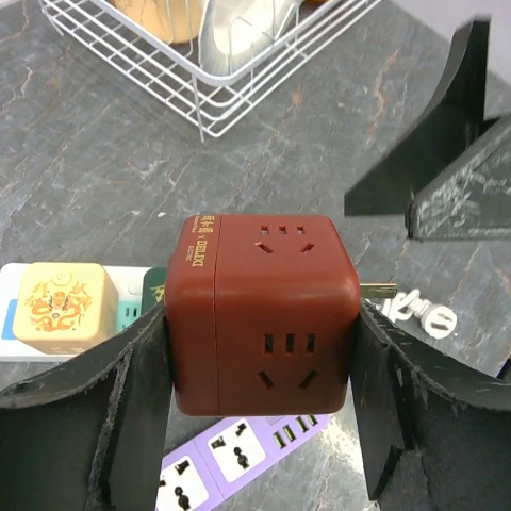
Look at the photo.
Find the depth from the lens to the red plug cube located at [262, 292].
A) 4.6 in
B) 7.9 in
A) 4.6 in
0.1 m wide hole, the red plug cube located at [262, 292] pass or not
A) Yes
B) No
A) Yes
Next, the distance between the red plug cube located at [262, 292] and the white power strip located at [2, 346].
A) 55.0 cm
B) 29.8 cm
B) 29.8 cm
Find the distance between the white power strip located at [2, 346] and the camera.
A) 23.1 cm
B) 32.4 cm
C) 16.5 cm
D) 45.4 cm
B) 32.4 cm
